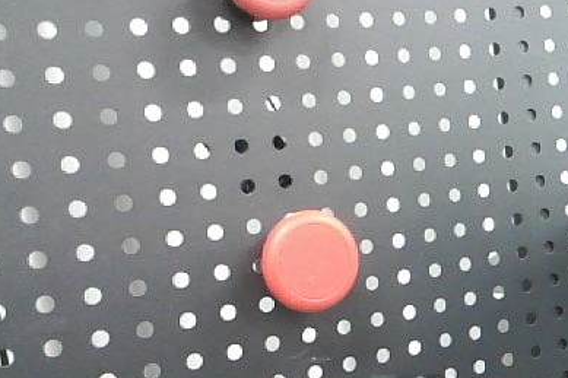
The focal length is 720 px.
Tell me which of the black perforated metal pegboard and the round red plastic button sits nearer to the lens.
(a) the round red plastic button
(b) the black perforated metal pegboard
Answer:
a
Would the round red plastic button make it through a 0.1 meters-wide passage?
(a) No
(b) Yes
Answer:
b
